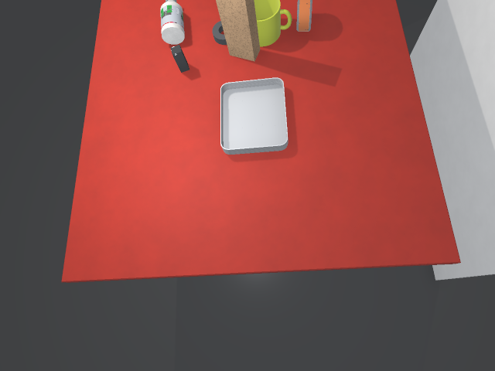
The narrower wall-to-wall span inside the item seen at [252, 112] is 15.0 cm.
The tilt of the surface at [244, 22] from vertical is 0°.
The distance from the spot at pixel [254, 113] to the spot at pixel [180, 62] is 23.3 cm.
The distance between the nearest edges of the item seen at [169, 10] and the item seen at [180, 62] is 7.0 cm.
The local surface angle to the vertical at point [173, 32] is 0°.
